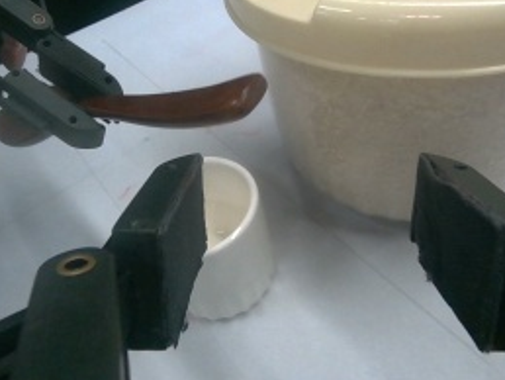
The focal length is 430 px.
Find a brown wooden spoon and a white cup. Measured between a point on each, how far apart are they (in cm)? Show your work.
Brown wooden spoon: pixel (184, 112), depth ≈ 15.4 cm
White cup: pixel (235, 275), depth ≈ 20.5 cm
Gap across the image ≈ 7.4 cm
Depth gap = 20.5 - 15.4 = 5.1 cm
Straight-line distance = √(gap across the image² + depth gap²) = √(7.4² + 5.1²) = 9.0 cm
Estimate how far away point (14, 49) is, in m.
0.195
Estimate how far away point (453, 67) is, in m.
0.148
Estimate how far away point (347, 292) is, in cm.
23.5
